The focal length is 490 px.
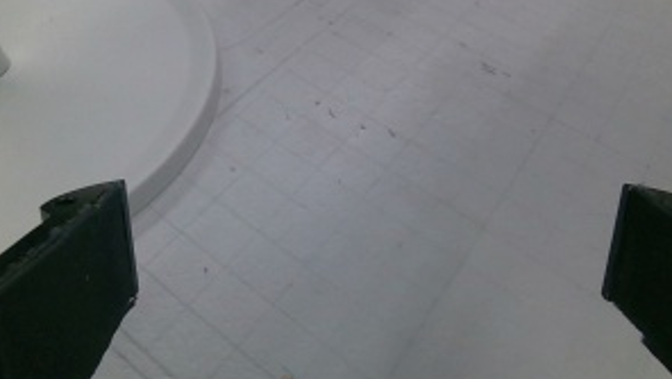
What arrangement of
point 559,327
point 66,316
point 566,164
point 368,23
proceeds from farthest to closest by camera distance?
point 368,23, point 566,164, point 559,327, point 66,316

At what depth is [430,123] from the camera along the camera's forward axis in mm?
236

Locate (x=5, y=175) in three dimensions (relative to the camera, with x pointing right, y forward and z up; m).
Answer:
(-0.129, 0.187, 0.005)

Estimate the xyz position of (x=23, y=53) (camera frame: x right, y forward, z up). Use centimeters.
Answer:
(-14.8, 22.5, 6.4)

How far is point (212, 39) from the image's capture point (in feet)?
0.79

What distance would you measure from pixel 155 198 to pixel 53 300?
0.435ft

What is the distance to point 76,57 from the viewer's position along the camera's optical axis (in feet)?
0.74

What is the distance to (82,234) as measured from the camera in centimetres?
7.9

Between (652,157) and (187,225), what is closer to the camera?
(187,225)

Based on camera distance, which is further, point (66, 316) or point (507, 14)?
point (507, 14)

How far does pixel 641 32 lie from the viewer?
0.29 metres

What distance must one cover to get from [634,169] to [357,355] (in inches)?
6.26

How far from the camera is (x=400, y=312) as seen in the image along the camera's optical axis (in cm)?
18.2

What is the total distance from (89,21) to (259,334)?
18.1cm

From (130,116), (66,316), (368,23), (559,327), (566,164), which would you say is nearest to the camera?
(66,316)

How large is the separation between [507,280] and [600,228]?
0.05 m

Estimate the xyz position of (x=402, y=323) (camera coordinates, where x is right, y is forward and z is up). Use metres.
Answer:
(0.024, 0.180, -0.048)

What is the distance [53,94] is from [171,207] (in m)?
0.08

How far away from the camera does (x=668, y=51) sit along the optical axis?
28.5 cm

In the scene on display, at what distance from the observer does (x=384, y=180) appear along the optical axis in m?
0.21

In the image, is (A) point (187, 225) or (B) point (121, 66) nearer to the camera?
(A) point (187, 225)

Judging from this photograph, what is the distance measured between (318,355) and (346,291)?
0.03 metres

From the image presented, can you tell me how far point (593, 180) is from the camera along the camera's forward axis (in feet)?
0.74
